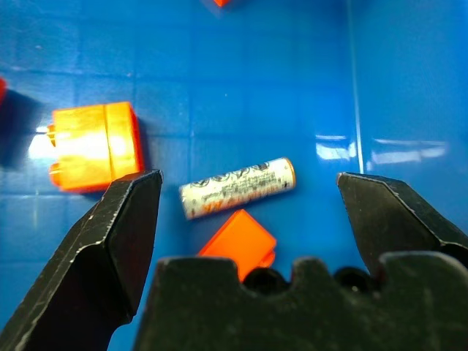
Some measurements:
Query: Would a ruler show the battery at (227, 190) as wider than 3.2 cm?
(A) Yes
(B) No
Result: B
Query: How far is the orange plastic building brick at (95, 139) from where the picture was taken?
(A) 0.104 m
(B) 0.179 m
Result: A
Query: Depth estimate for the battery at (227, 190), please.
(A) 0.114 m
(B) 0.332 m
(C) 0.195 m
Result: A
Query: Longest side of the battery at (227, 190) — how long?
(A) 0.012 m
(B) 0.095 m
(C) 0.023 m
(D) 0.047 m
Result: D
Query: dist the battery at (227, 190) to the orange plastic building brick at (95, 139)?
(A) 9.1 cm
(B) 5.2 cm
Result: B
